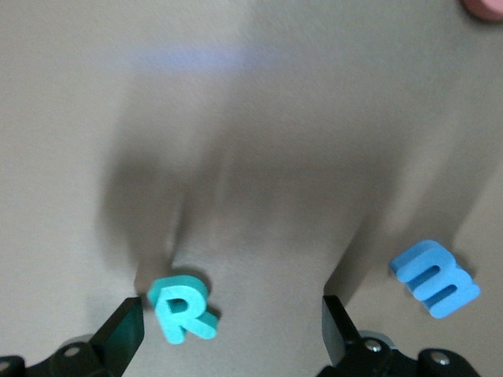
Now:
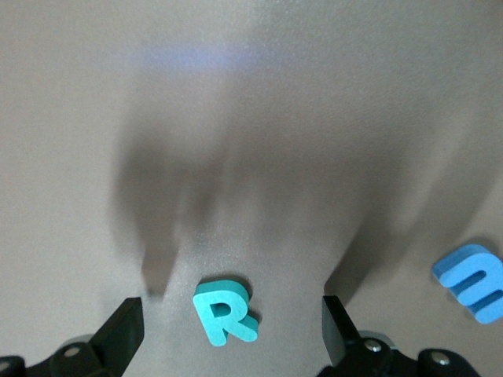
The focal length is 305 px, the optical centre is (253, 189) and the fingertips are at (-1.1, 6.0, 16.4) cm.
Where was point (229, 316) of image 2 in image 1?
[186, 312]
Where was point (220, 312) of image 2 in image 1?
[177, 308]
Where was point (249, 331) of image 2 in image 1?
[207, 328]
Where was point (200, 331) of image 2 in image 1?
[158, 328]
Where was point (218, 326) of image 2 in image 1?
[175, 323]
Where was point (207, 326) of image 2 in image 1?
[164, 322]
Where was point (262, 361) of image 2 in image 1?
[222, 360]
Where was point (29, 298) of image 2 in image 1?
out of view
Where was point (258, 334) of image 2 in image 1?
[217, 331]
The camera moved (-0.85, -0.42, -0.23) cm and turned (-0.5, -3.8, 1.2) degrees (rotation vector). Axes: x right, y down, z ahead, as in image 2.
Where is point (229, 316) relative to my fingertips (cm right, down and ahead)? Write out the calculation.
In image 1: (186, 312)
Lens distortion: small
Without the rotation = (186, 312) rotated by (0.5, 3.8, -1.2) degrees = (210, 309)
Disparity in x = 210 - 229 = -19 px
Pixels from centre = 210 - 253 = -43 px
Depth = (focal length · move right - pixels from centre · move ahead) / disparity = (305 · (-0.85) - (-43) · (-0.23)) / (-19) = (-259.25 - 9.89) / (-19) = -269.14 / (-19) = 14.2 cm
Right of the camera = (x - centre x) · depth / focal length = (229 - 253) · 14.2 / 305 = -1.1 cm
Down from the camera = (y - centre y) · depth / focal length = (316 - 189) · 14.2 / 305 = 5.9 cm
Offset = (right, down, depth) - fingertips = (-1.1, 5.9, 14.2) - (-1.1, 6.0, 16.4) = (0.0, -0.1, -2.2) cm
Between the fingers? yes
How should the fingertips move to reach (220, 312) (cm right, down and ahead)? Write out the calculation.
In image 1: (177, 308)
Lens distortion: small
Without the rotation = (177, 308) rotated by (0.5, 3.8, -1.2) degrees = (201, 305)
Disparity in x = 201 - 220 = -19 px
Pixels from centre = 201 - 253 = -52 px
Depth = (focal length · move right - pixels from centre · move ahead) / disparity = (305 · (-0.85) - (-52) · (-0.23)) / (-19) = (-259.25 - 11.96) / (-19) = -271.21 / (-19) = 14.3 cm
Right of the camera = (x - centre x) · depth / focal length = (220 - 253) · 14.3 / 305 = -1.5 cm
Down from the camera = (y - centre y) · depth / focal length = (312 - 189) · 14.3 / 305 = 5.8 cm
Offset = (right, down, depth) - fingertips = (-1.5, 5.8, 14.3) - (-1.1, 6.0, 16.4) = (-0.4, -0.2, -2.1) cm
Between the fingers? yes
